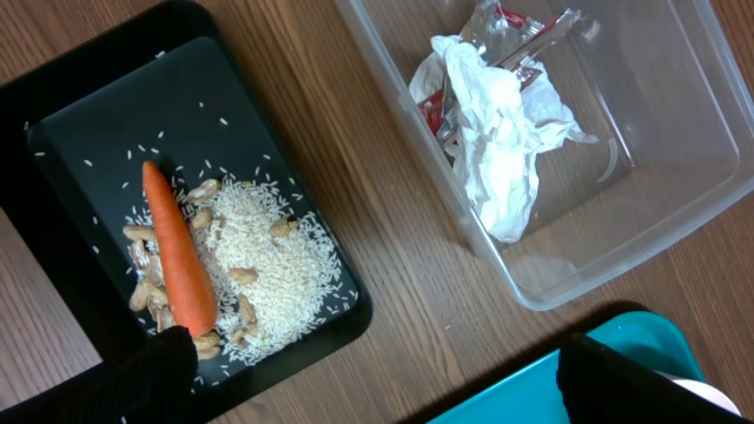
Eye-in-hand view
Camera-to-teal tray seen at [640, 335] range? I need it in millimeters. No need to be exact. The teal tray seen at [640, 335] has a depth from the camera of 334 mm.
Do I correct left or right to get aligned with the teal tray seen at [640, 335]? Compared with the jaws, the teal tray seen at [640, 335] is off to the right.
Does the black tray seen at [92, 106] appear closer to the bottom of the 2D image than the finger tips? No.
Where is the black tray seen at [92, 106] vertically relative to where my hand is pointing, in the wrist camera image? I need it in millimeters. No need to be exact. To line the gripper up with the black tray seen at [92, 106] in its own frame, it must move 18 mm up.
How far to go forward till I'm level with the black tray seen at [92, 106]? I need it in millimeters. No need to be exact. Along the tool axis, the black tray seen at [92, 106] sits beyond the tool tip by 227 mm.
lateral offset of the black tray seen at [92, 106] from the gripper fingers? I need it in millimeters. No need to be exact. The horizontal offset in the image from the tool tip to the black tray seen at [92, 106] is 219 mm to the left.
